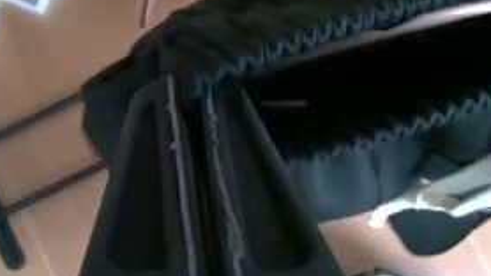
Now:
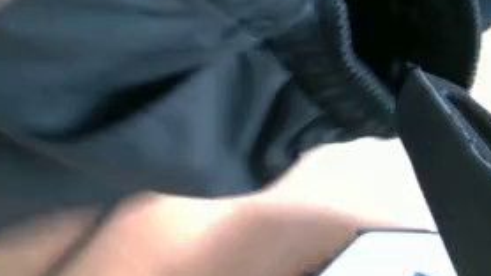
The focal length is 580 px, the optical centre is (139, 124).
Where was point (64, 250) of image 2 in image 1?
[81, 166]
